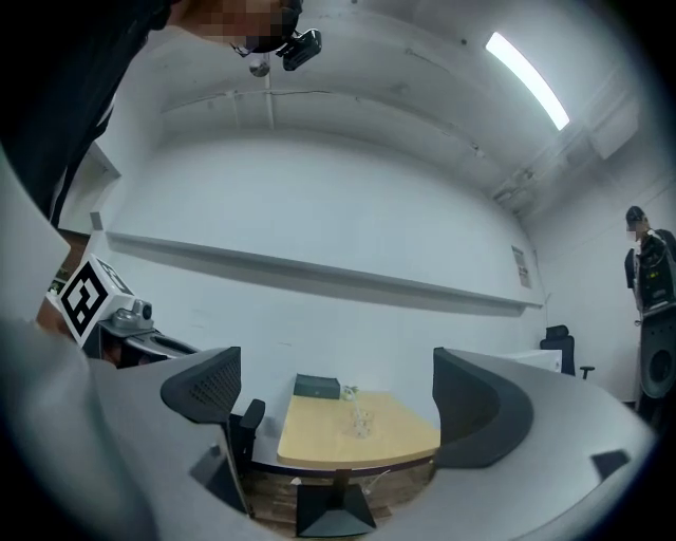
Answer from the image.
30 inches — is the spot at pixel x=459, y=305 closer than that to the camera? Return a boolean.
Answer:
false
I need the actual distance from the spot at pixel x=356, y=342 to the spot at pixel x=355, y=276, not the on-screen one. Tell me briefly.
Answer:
About 17.2 inches, straight-line.
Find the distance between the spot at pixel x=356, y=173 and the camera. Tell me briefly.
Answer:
49.7 inches or so.
